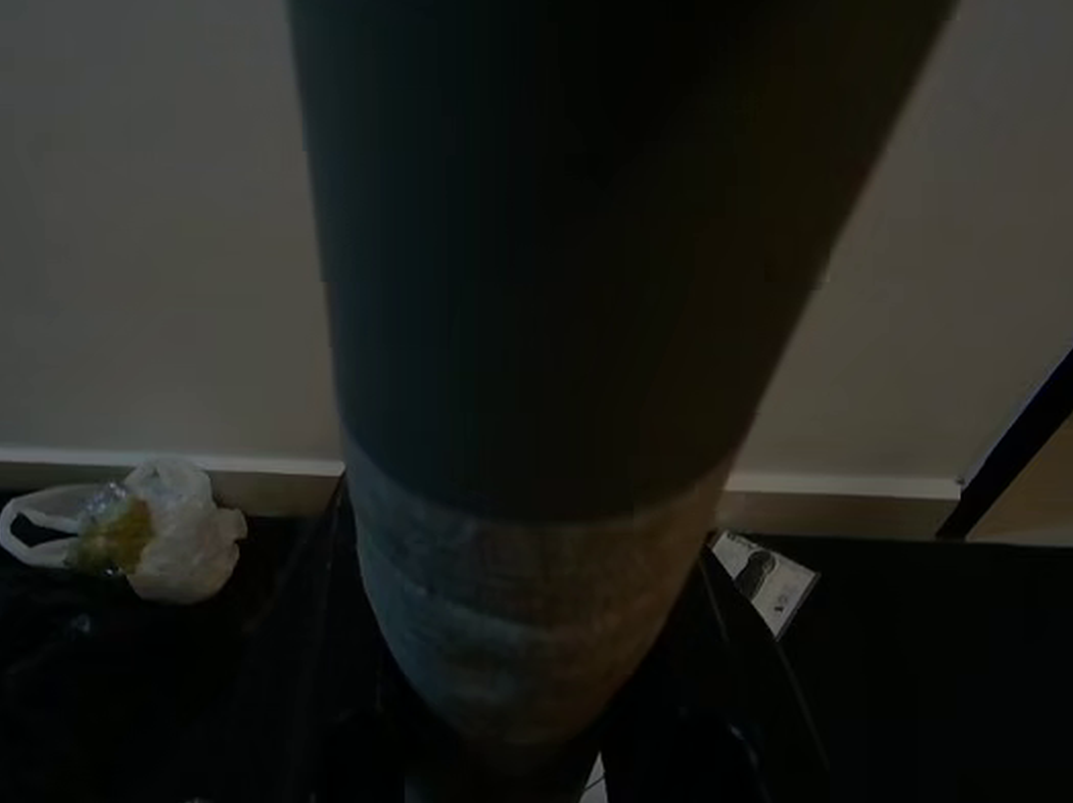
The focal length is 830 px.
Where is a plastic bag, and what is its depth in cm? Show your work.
Pixel: (154, 528)
Endpoints: (36, 492), (238, 551)
Apparent size = sqrt((238 - 36)**2 + (551 - 492)**2) = 210 px
Physical size ~ 20.7 cm
Distance = focal length * physical size / apparent size = 830 * 20.7 / 210 = 81.8 cm
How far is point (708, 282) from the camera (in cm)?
4.8
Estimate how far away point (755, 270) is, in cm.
4.8
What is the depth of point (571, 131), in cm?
4.3
